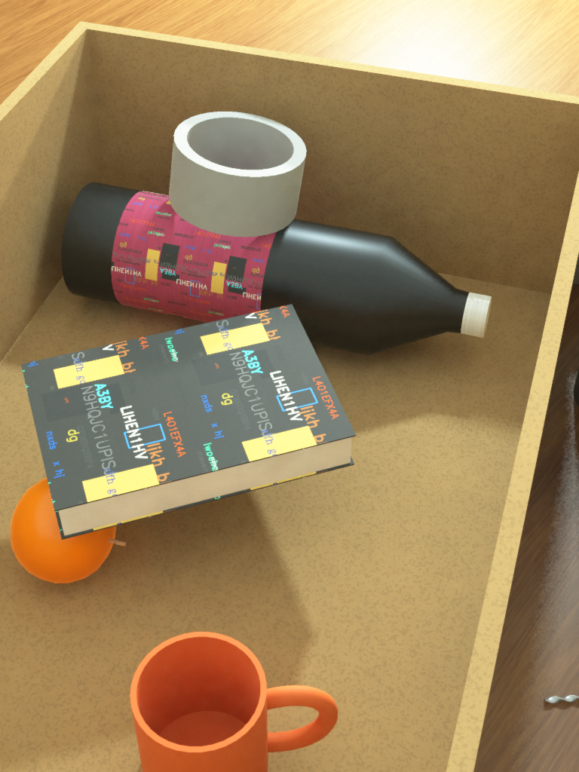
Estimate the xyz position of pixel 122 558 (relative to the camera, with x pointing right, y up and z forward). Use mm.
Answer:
(-104, -108, 711)

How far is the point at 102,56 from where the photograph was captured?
2.878 feet

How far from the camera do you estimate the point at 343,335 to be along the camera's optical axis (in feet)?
2.645

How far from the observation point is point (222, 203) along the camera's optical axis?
781 millimetres

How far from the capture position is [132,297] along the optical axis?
0.844 meters

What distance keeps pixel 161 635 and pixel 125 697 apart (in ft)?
0.145

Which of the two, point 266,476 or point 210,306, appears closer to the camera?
point 266,476

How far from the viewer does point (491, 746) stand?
62.3 centimetres

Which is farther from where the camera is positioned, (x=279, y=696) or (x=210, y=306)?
(x=210, y=306)

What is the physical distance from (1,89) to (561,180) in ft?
1.937

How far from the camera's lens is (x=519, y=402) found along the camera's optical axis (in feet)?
2.667

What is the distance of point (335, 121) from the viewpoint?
2.801ft

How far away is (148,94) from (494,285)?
0.311 m

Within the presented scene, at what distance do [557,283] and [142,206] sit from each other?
32.9cm

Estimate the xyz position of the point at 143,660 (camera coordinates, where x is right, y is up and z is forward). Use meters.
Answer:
(-0.073, -0.138, 0.570)

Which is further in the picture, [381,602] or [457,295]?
[457,295]

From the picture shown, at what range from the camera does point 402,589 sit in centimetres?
69.5
